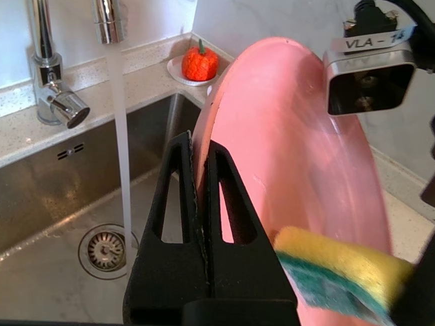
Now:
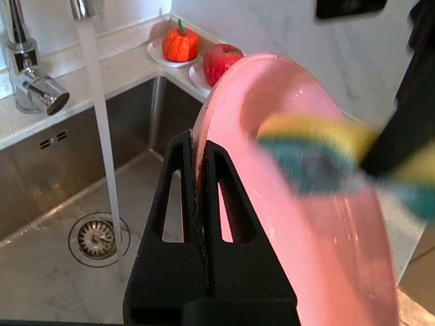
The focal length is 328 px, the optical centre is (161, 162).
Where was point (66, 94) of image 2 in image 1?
[87, 108]
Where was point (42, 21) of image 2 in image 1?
[67, 36]
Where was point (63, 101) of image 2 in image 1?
[84, 115]
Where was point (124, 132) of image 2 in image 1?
[140, 146]
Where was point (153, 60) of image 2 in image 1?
[172, 77]
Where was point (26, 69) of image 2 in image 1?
[50, 82]
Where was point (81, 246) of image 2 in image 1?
[90, 257]
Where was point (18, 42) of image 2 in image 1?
[44, 57]
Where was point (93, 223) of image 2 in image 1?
[103, 234]
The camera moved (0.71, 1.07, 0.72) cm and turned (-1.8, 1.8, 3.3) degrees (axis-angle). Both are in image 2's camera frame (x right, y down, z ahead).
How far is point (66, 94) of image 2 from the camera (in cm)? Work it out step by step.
Same point in image 1: (87, 108)
Lens distortion: small
Corrected for the turn = (87, 108) rotated by (1.8, -1.8, -3.3) degrees = (72, 102)
Disparity in y = 102 - 94 = 8 px, too small to triangulate
Depth by eye ≈ 48.2 cm
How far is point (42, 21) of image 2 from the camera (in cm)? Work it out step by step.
Same point in image 1: (67, 36)
Lens distortion: small
Corrected for the turn = (67, 36) rotated by (1.8, -1.8, -3.3) degrees = (47, 29)
Disparity in y = 29 - 21 = 8 px, too small to triangulate
Depth by eye ≈ 53.2 cm
